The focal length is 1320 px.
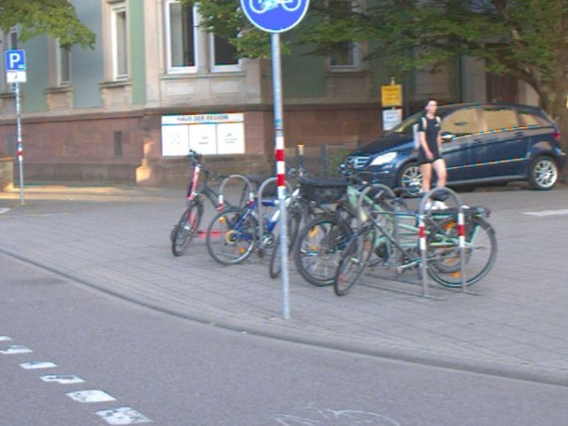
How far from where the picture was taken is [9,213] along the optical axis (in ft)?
89.9

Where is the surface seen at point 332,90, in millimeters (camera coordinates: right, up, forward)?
(1252, 3019, 33996)

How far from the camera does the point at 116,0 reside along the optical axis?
1374 inches

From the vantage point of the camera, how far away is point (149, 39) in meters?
31.9

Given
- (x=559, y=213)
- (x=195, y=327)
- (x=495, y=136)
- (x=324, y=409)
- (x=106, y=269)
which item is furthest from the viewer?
(x=495, y=136)

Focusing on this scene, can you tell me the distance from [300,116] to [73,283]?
18.9m

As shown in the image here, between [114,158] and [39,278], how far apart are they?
20108mm

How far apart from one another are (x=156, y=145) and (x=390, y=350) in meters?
22.7

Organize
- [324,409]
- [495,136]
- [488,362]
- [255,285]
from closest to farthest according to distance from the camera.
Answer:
[324,409] → [488,362] → [255,285] → [495,136]

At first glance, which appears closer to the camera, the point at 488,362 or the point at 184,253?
the point at 488,362

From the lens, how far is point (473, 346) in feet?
32.0

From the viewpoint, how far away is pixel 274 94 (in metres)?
32.9

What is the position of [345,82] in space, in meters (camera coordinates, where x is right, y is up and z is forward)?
(1.59, 3.24, 34.37)

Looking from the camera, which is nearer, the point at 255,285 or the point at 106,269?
the point at 255,285

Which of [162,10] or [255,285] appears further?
[162,10]

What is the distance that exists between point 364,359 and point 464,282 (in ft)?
10.1

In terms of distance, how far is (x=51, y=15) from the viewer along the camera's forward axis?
3335cm

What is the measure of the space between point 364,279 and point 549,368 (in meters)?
3.36

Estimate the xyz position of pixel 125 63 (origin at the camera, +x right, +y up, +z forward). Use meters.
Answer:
(-4.36, 3.92, 35.82)

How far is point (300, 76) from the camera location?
33.5 metres

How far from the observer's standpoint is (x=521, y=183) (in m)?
26.9

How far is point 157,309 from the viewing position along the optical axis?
1253 centimetres

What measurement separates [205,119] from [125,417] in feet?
79.5
